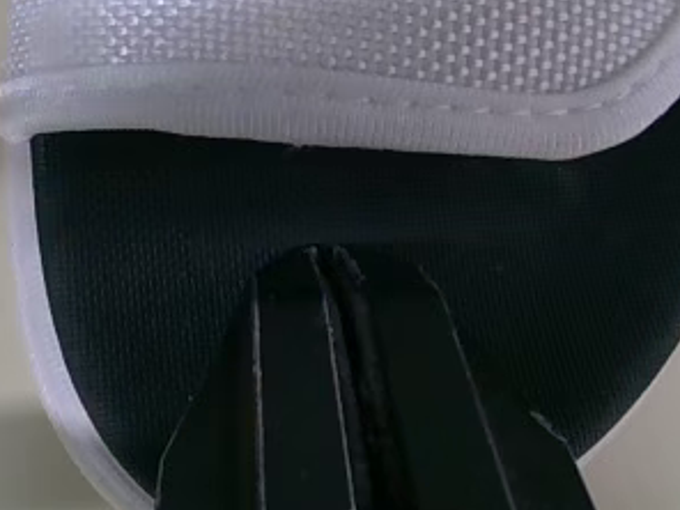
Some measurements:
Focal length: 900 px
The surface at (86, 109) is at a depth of 8.8cm.
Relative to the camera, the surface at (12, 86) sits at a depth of 9.0cm.
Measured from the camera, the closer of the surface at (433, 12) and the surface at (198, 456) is the surface at (198, 456).
